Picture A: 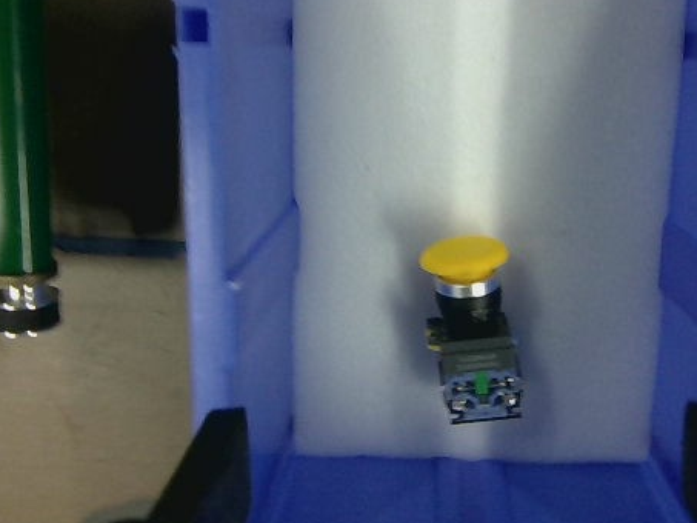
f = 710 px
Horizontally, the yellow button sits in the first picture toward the right.
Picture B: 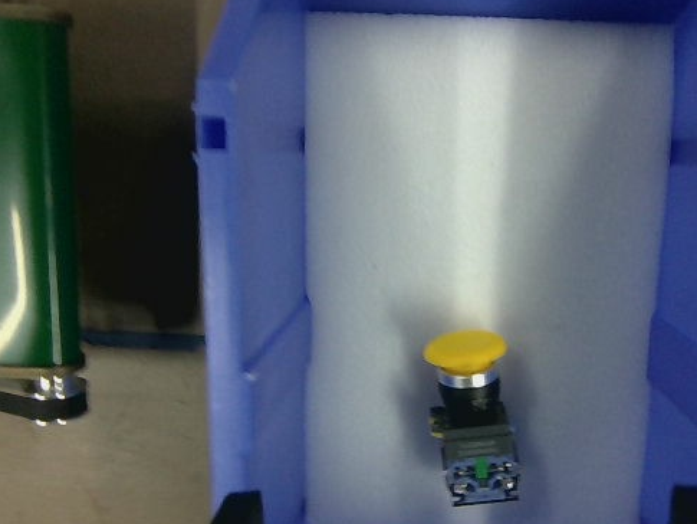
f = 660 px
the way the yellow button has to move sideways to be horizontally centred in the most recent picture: left.
